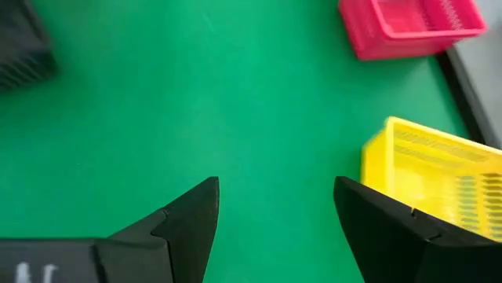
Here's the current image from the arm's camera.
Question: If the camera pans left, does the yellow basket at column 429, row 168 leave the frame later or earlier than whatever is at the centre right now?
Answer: earlier

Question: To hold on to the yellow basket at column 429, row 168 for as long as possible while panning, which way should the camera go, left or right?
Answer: right

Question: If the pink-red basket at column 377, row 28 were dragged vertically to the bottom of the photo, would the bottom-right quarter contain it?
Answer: yes

